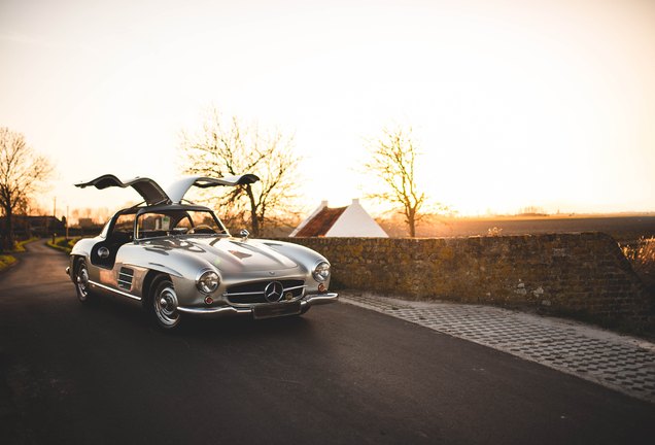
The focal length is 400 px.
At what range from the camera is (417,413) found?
9.49ft

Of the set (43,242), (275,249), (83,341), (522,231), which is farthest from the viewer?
(43,242)

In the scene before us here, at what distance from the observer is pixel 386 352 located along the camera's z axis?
14.1ft

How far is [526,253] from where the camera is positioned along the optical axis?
767 centimetres

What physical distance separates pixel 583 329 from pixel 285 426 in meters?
5.29

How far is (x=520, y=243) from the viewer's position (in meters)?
7.66

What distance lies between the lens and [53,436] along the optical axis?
8.32 ft

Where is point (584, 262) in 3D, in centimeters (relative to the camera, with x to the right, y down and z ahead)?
(508, 78, 786)

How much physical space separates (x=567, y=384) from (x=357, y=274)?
5.53 m

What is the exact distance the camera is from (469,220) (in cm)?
7894

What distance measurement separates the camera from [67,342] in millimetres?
4512

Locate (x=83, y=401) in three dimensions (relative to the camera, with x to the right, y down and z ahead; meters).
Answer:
(-1.85, 1.36, 3.02)

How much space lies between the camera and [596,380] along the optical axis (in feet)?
12.1

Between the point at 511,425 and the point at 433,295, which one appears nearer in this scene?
the point at 511,425

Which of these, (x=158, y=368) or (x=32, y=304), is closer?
(x=158, y=368)

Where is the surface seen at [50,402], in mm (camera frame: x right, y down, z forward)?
(-2100, 1365, 3021)

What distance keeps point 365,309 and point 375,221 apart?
70.7 feet

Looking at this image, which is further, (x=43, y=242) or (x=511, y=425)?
(x=43, y=242)

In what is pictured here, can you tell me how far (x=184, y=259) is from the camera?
4.62 metres

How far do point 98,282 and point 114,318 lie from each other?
78 cm

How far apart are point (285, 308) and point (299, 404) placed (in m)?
1.72

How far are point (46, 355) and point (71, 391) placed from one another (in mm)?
1184

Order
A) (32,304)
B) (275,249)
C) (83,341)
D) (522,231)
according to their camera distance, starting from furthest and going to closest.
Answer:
1. (522,231)
2. (32,304)
3. (275,249)
4. (83,341)
